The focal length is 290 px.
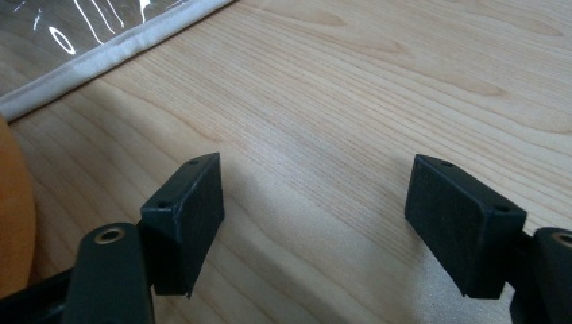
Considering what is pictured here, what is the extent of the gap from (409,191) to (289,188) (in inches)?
1.69

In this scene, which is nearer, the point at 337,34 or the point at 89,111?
the point at 89,111

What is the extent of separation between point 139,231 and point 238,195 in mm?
48

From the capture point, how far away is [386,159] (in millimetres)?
118

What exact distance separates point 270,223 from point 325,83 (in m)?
0.072

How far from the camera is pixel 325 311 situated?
9.2 cm

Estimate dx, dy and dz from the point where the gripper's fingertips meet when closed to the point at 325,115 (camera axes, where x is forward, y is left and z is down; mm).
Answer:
(17, -9, -27)

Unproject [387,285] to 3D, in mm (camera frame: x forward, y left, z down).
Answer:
(95, -33, 40)

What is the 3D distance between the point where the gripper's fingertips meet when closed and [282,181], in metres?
0.010

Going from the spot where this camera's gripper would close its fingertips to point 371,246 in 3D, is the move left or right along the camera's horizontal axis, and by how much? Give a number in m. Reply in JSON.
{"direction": "right", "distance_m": 0.021}

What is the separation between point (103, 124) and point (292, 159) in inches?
3.36

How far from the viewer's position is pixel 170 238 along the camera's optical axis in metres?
0.066

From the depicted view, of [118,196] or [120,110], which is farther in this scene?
[120,110]

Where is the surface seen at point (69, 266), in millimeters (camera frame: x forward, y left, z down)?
(98, 73, 35)

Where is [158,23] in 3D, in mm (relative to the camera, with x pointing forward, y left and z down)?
(149, 65, -71)

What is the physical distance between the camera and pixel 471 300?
9.2 centimetres

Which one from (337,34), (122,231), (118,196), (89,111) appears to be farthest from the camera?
(337,34)

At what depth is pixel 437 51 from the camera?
0.148 metres

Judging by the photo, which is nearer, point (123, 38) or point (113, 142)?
point (113, 142)

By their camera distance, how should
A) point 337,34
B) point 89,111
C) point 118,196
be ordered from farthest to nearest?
1. point 337,34
2. point 89,111
3. point 118,196

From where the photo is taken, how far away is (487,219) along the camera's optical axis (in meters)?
0.062

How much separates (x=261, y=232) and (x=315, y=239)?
0.019m

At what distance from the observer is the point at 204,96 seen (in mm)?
136

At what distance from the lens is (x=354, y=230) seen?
10.4cm

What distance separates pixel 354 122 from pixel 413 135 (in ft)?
0.083

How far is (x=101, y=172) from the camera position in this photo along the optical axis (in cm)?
11.7

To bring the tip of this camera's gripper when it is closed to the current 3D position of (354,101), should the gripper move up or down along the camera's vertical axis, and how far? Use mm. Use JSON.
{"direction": "up", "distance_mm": 34}
